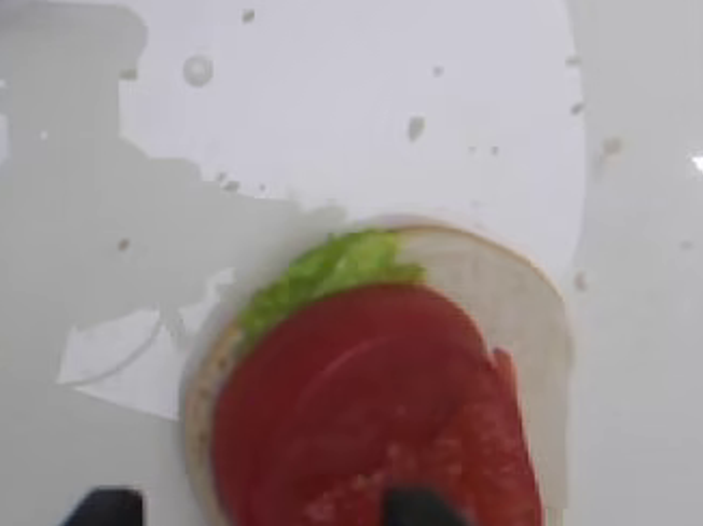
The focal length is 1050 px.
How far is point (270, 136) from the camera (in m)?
0.22
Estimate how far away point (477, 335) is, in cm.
21.0
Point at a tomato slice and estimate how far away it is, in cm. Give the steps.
Pixel: (348, 412)
Endpoints: (230, 520), (524, 448)
Span in the image = √((524 - 230)² + (520 - 448)²) = 303 px
Real span ≈ 6.0 cm
Distance from the camera = focal length × real span / span in the image = 1050 × 6.0 / 303 = 20.8 cm
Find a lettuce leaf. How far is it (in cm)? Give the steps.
Pixel: (348, 261)
Endpoints: (242, 312), (397, 250)
Span in the image = √((397 - 242)² + (312 - 250)²) = 167 px
Real span ≈ 3.4 cm
Distance from the camera = focal length × real span / span in the image = 1050 × 3.4 / 167 = 21.4 cm
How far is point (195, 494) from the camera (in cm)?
23.2
